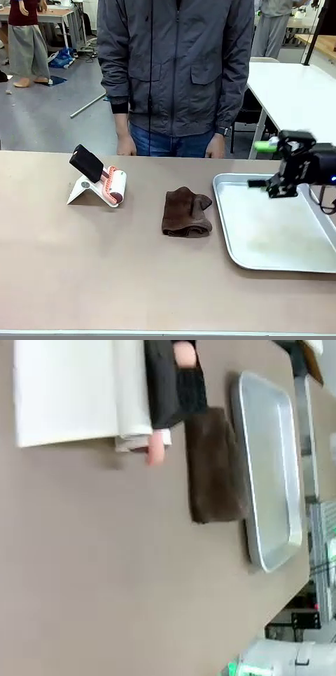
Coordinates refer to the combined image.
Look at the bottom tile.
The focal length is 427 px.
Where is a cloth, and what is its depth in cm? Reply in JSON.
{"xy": [215, 462], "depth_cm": 59.1}
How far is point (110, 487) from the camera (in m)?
0.421
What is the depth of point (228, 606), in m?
0.658
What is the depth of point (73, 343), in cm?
31.1
